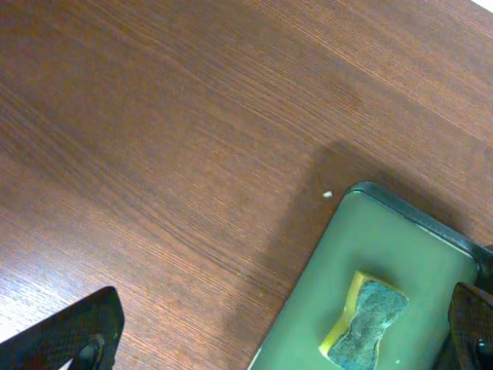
Distance from the fingertips to the sponge @ column 375, row 304: 27.4 centimetres.
